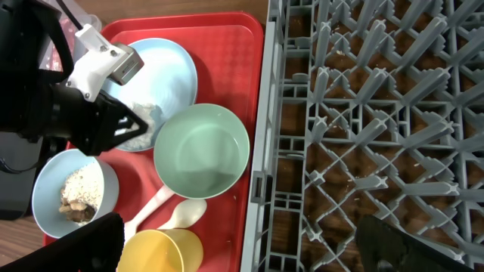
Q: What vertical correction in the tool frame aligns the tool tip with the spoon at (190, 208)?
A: 15.8 cm down
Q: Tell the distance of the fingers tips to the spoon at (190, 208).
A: 25.5 cm
